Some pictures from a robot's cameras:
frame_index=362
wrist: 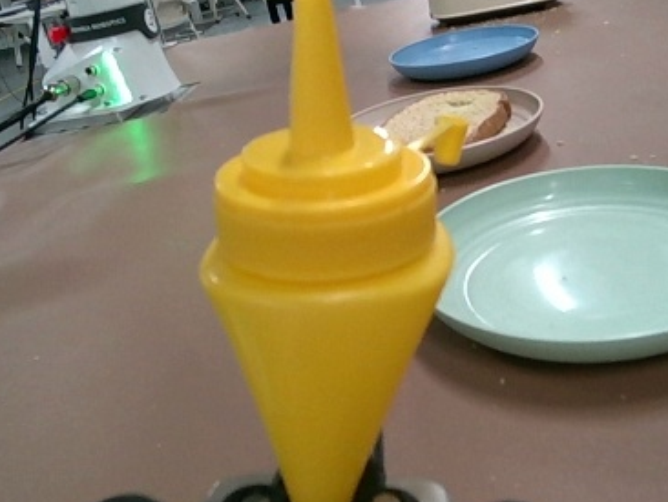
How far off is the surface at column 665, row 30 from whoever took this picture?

86.4 centimeters

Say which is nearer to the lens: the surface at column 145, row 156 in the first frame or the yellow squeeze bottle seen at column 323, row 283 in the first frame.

the yellow squeeze bottle seen at column 323, row 283 in the first frame

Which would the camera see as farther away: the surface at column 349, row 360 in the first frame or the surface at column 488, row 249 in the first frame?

the surface at column 488, row 249 in the first frame

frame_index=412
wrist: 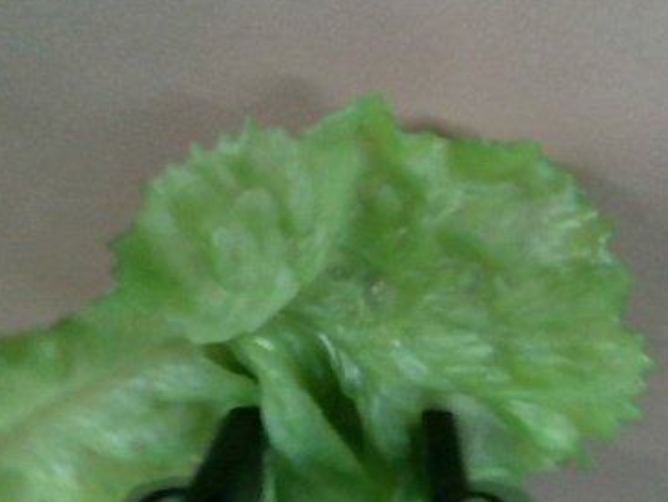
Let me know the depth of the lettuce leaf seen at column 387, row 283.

13.1 centimeters

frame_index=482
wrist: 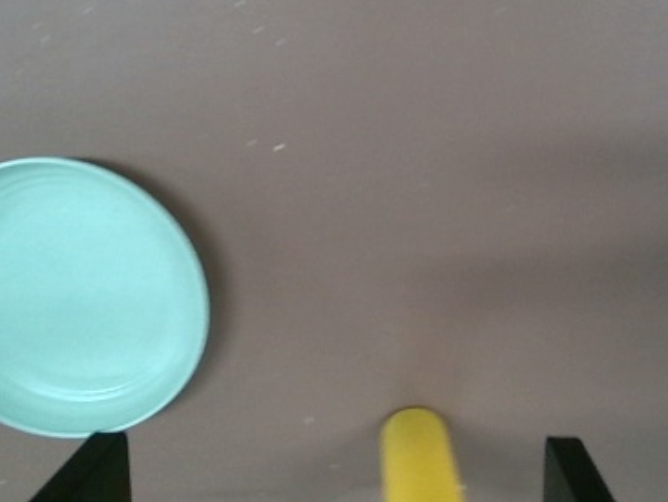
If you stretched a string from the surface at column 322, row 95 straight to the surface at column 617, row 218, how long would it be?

21.7 centimeters

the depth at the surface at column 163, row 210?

46.9 centimeters

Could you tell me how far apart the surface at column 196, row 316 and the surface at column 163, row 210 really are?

7.7 centimeters

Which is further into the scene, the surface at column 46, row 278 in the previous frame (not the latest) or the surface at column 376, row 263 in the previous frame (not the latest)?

the surface at column 46, row 278 in the previous frame (not the latest)

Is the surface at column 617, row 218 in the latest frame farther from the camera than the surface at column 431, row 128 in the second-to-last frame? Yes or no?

yes

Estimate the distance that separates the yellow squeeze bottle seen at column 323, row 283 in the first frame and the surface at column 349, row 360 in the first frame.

1.3 centimeters

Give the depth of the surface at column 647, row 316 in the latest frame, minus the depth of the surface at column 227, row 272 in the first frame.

38.3 centimeters

